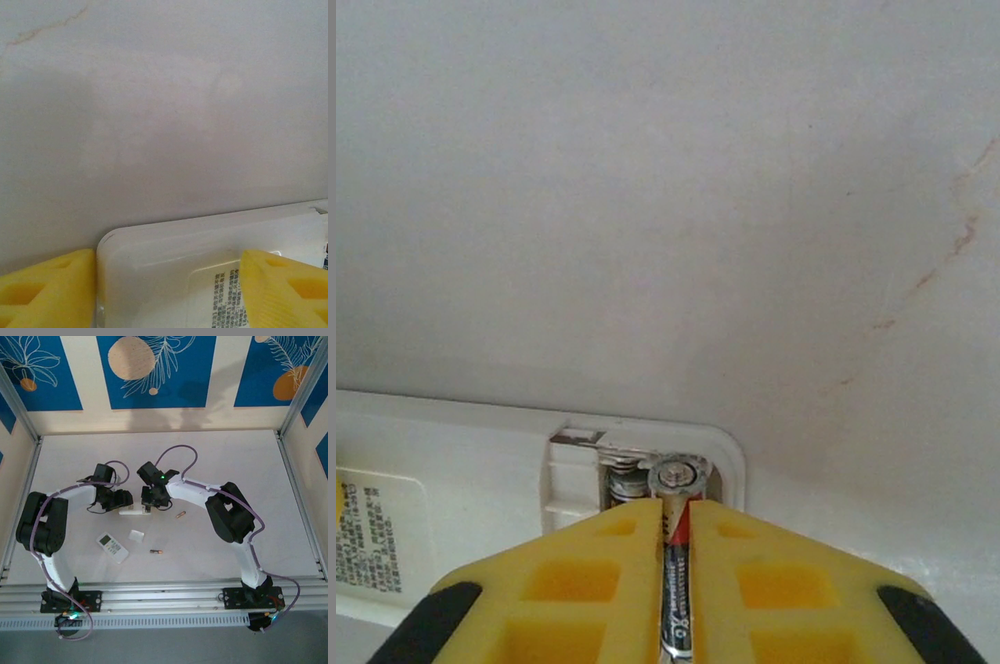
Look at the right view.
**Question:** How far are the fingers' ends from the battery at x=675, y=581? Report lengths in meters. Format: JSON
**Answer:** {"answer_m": 0.011}

